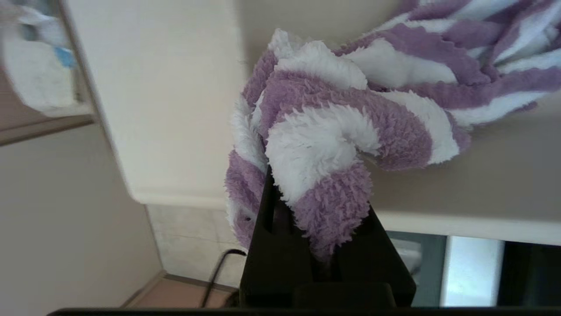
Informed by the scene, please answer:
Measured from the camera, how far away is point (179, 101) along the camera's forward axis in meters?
0.284

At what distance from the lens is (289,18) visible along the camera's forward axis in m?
0.245

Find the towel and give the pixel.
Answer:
(333, 132)

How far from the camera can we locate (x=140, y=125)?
1.024 feet

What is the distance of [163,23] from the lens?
0.263 meters
